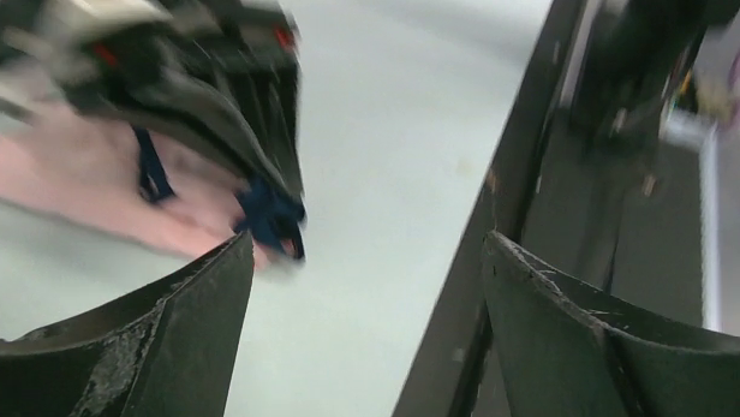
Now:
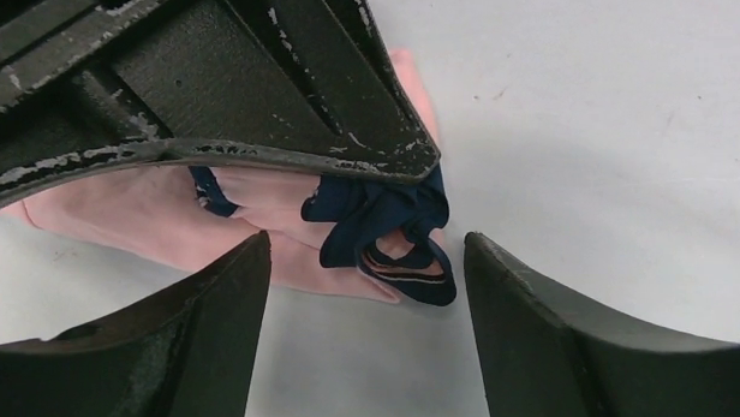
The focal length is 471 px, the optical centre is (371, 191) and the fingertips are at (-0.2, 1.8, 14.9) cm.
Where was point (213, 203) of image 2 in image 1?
[156, 188]
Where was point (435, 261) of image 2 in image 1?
[290, 238]
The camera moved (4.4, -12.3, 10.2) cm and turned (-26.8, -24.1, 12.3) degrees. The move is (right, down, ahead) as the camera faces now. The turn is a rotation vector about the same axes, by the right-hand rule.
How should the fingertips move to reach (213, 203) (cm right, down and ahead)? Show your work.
In image 1: (156, 188)
Lens distortion: small
Corrected for the turn = (156, 188) rotated by (26.8, 24.1, -12.3) degrees = (340, -13)
Parallax in y = -13 − 203 = -216 px
Pixels from centre = -13 − 191 = -204 px
Depth = (focal length × move down − pixels from centre × move ahead) / parallax = (471 × (-12.3) − (-204) × 10.2) / (-216) = (-5793.3 − (-2080.8)) / (-216) = -3712.5 / (-216) = 17.2 cm
Right of the camera = (x − centre x) × depth / focal length = (213 − 371) × 17.2 / 471 = -5.8 cm
Down from the camera = (y − centre y) × depth / focal length = (203 − 191) × 17.2 / 471 = 0.4 cm
From the fingertips = (right, down, depth) − fingertips = (-5.8, 0.4, 17.2) − (-0.2, 1.8, 14.9) = (-5.6, -1.4, 2.3) cm
Is that point where the fingertips would close? no
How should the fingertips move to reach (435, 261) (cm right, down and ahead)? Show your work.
In image 1: (290, 238)
Lens distortion: small
Corrected for the turn = (290, 238) rotated by (26.8, 24.1, -12.3) degrees = (482, 1)
Parallax in y = 1 − 261 = -260 px
Pixels from centre = 1 − 191 = -190 px
Depth = (focal length × move down − pixels from centre × move ahead) / parallax = (471 × (-12.3) − (-190) × 10.2) / (-260) = (-5793.3 − (-1938)) / (-260) = -3855.3 / (-260) = 14.8 cm
Right of the camera = (x − centre x) × depth / focal length = (435 − 371) × 14.8 / 471 = 2.0 cm
Down from the camera = (y − centre y) × depth / focal length = (261 − 191) × 14.8 / 471 = 2.2 cm
From the fingertips = (right, down, depth) − fingertips = (2.0, 2.2, 14.8) − (-0.2, 1.8, 14.9) = (2.2, 0.4, -0.1) cm
Is that point where the fingertips would close? maybe
